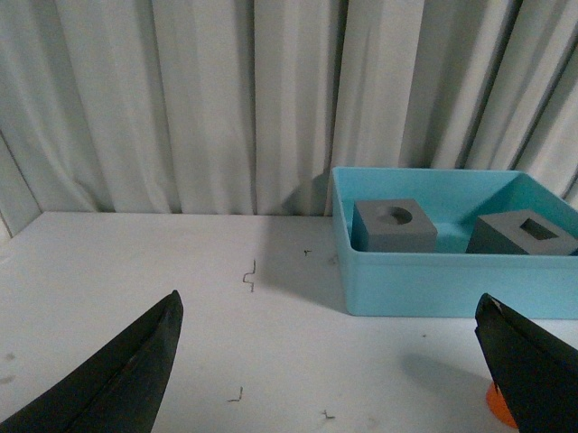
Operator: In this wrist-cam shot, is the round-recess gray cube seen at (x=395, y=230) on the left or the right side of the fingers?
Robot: right
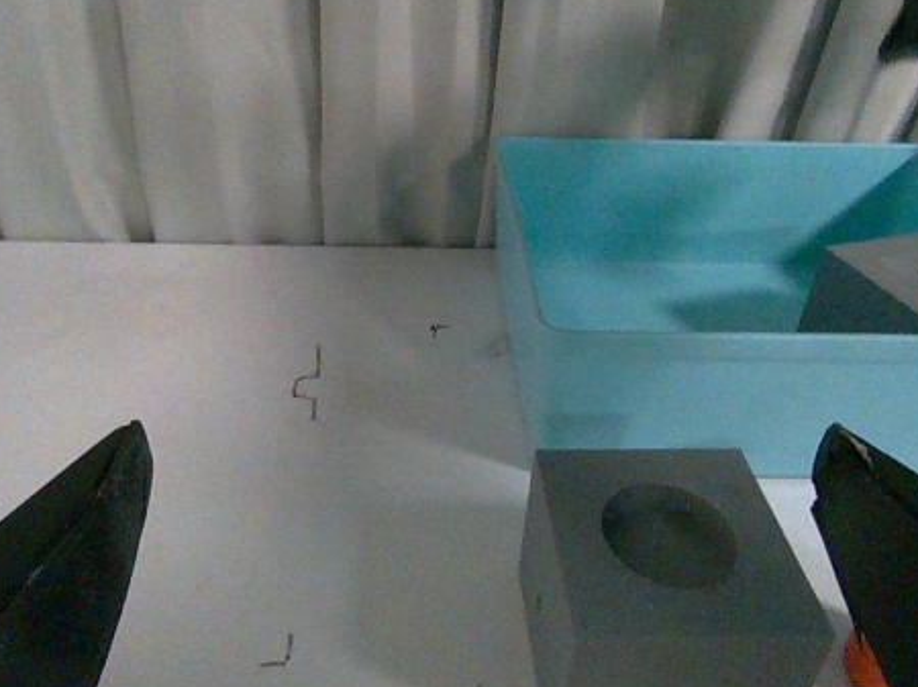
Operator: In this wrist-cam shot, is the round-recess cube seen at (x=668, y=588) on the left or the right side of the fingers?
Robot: right
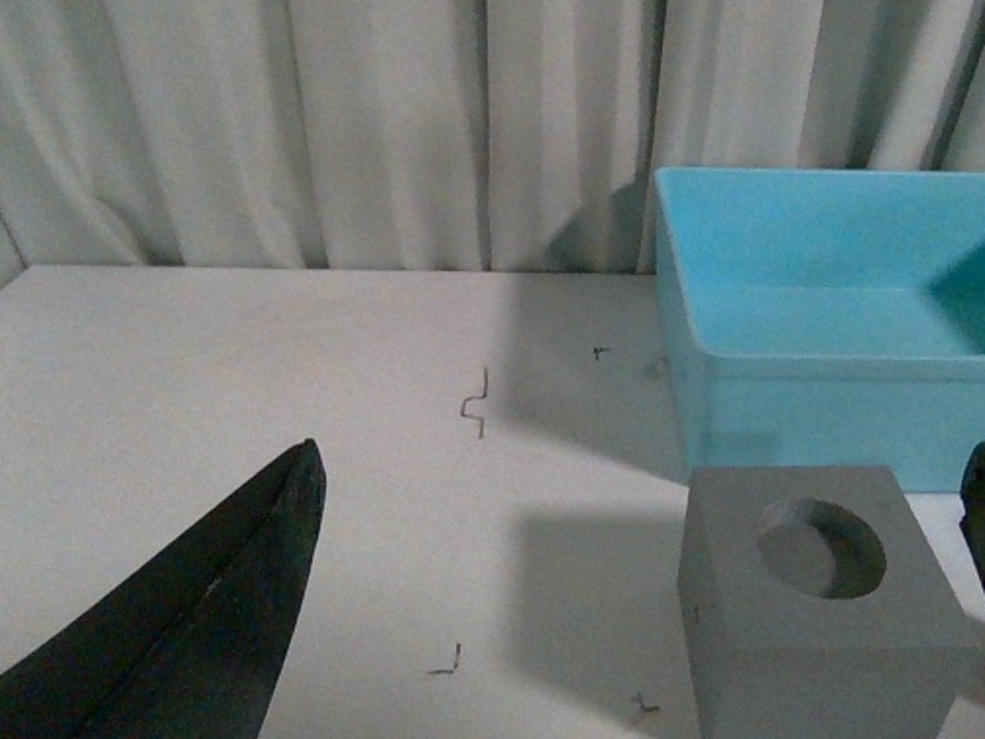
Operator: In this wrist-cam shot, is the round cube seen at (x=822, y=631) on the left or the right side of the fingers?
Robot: right
